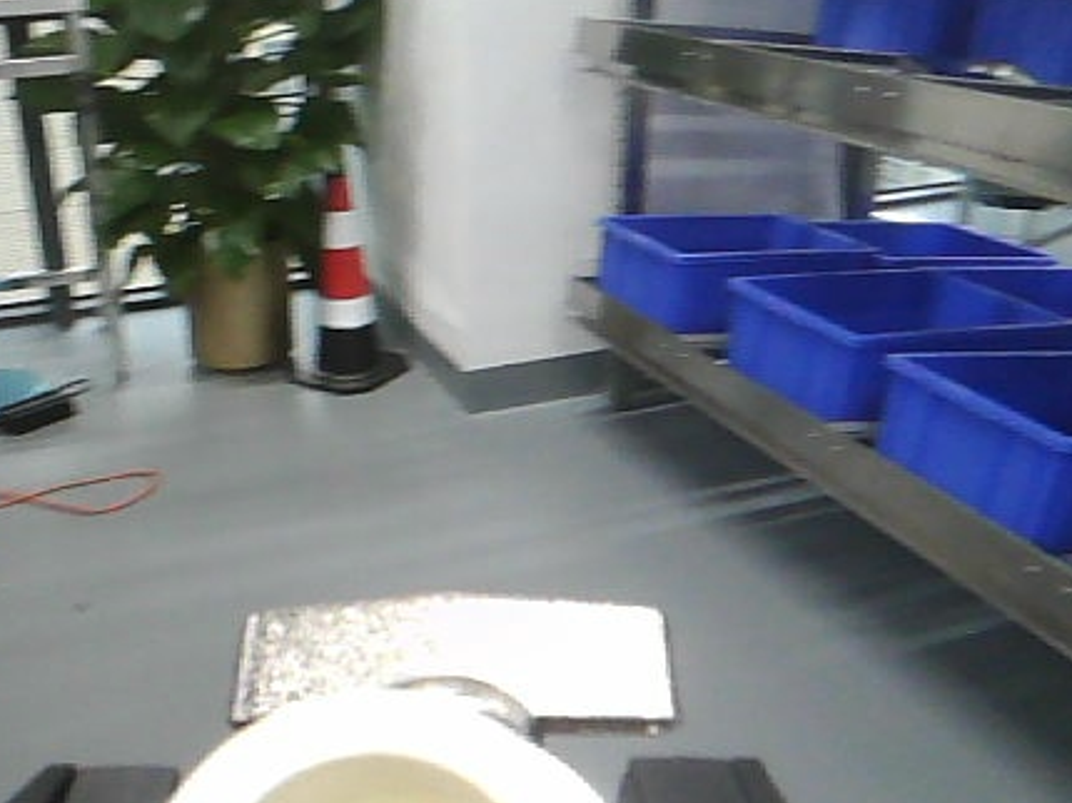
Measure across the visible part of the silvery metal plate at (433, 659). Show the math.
Real size: about 9.6 cm
Opposite edges: (240, 661), (669, 658)
Apparent size = sqrt((669 - 240)^2 + (661 - 658)^2) = 429 px
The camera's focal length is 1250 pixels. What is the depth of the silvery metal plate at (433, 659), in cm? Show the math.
Depth = focal length * real size / apparent size = 1250 * 9.6 / 429 = 28.0 cm
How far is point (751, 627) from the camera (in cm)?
203.2
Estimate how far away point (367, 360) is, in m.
2.93
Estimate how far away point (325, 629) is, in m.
0.30
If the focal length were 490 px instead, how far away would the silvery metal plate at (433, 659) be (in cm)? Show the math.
Depth = focal length * real size / apparent size = 490 * 9.6 / 429 = 11.0 cm
